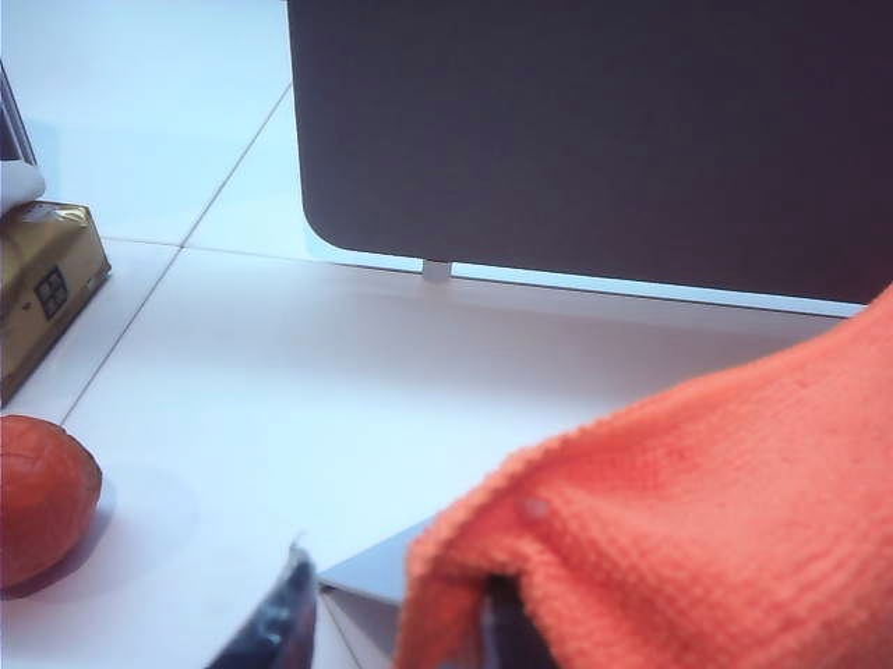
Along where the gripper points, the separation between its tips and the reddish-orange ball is 132 millimeters.
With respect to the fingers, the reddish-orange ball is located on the left.
